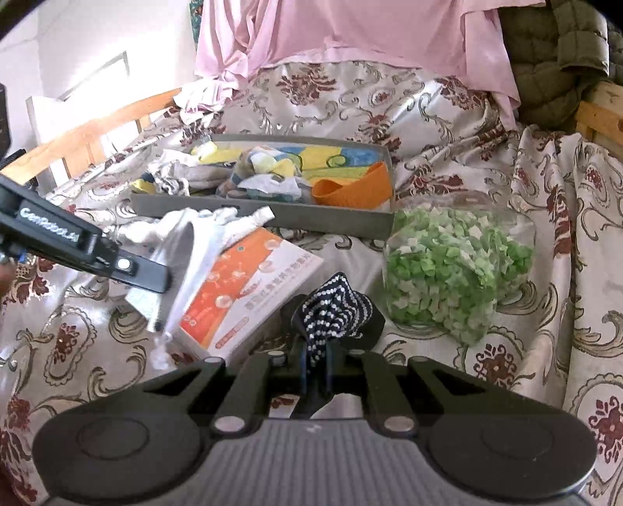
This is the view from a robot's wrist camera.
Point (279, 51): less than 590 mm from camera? No
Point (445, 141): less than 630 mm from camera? Yes
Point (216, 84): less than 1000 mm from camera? Yes
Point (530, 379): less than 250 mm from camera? Yes
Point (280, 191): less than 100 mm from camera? No
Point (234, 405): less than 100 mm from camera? Yes
